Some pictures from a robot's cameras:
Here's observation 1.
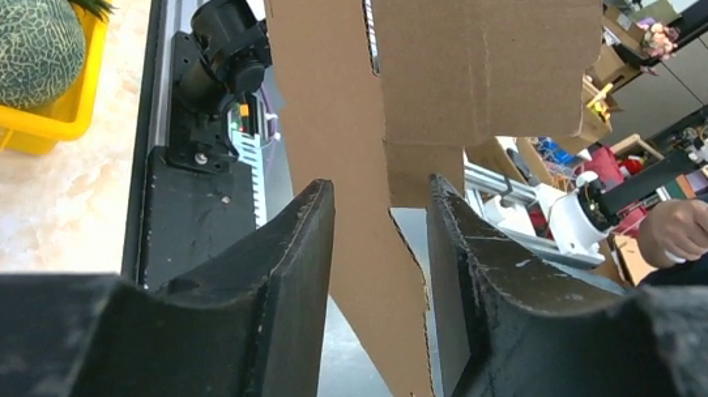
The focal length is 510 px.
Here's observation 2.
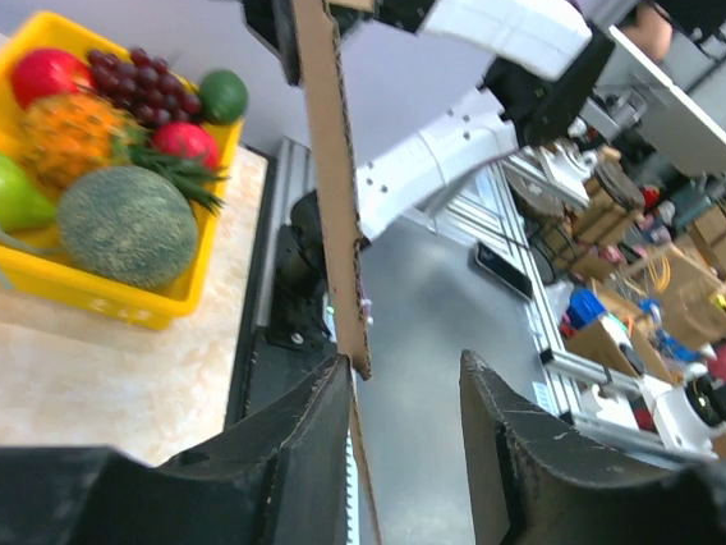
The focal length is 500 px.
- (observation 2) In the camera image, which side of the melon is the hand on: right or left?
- Right
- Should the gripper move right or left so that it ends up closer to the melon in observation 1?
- Left
